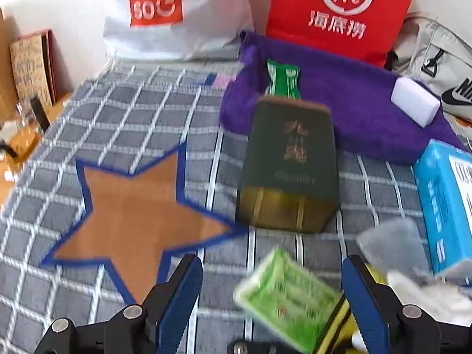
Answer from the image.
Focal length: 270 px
which one closer to camera, the green packet @ [289, 302] or the grey Nike bag @ [458, 81]? Tell me briefly.
The green packet is nearer the lens.
Give the depth of the green sachet @ [283, 81] relative to the camera. Tell me briefly.
The depth is 36.6 cm.
Looking at this photo, is the white sponge @ [415, 101] or the blue box @ [458, 202] farther from where the picture was taken? Tell me briefly.
Looks like the white sponge.
Find the real distance, not the image one, between the green packet @ [289, 302] and the white sponge @ [415, 101]. Tell me briefly.
Looks like 37.2 cm.
Tell me which of the purple towel @ [354, 107] and the dark green box @ [289, 168] is more distant from the lens. Tell me briefly.
The purple towel is the farther one.
How about the dark green box @ [289, 168], does it exceed 20 cm across? (Y/N)
N.
